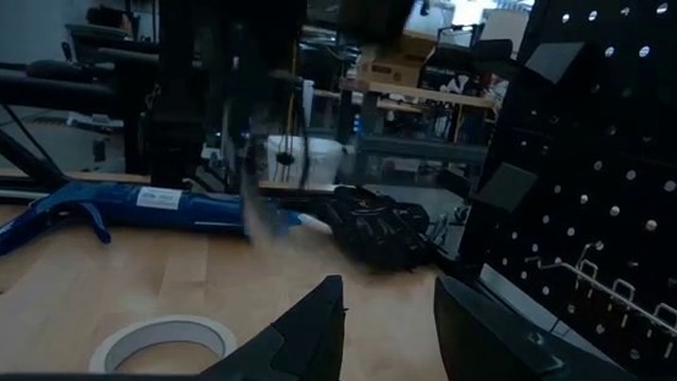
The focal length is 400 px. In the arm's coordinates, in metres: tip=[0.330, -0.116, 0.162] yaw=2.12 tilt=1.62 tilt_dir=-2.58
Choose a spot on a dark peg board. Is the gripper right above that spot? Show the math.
Dark peg board: pixel (630, 153)
Where the gripper would land: below the image
Error right in the image ~ 0.217 m
Error up in the image ~ 0.228 m
Image right, in the arm's axes = (cos(yaw), sin(yaw)) = (cos(2.12), sin(2.12)) = (-0.522, 0.853)
Image up, in the arm's axes = (-sin(yaw), cos(yaw)) = (-0.853, -0.522)
Move = error right * image right + error up * image up = 0.217 * (-0.522, 0.853) + 0.228 * (-0.853, -0.522) = (-0.308, 0.066) m
Target = tip + move = (0.330, -0.116) + (-0.308, 0.066) = (0.022, -0.050) m
Length of the move = sqrt((-0.308)**2 + 0.066**2) = 0.315 m
Lined up (within 0.02 m)? 0.315 >= 0.02, so no
